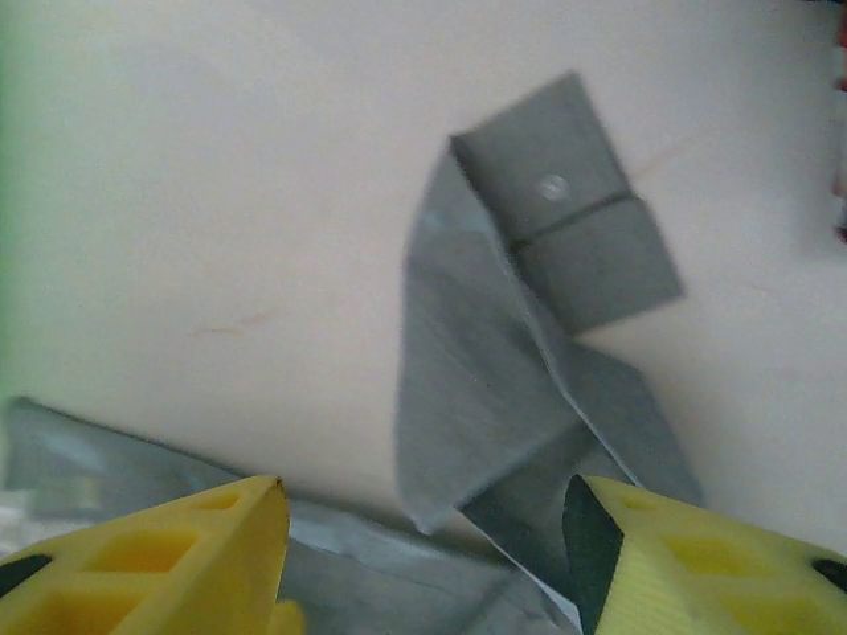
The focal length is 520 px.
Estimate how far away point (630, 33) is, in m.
0.224
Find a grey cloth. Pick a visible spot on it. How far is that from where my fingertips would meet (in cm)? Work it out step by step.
Where the fingertips would meet: pixel (428, 503), depth ≈ 9.4 cm
Grey cloth: pixel (536, 248), depth ≈ 24.3 cm
Ahead = object depth − fingertip depth = 24.3 − 9.4 = 14.9 cm
Right of the fingertips ≈ 5.3 cm
Down from the fingertips ≈ -6.6 cm
Straight-line distance = √(ahead² + right² + down²) = √(14.9² + 5.3² + (-6.6)²) = 17.1 cm
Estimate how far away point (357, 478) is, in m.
0.286
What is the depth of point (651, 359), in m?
0.223
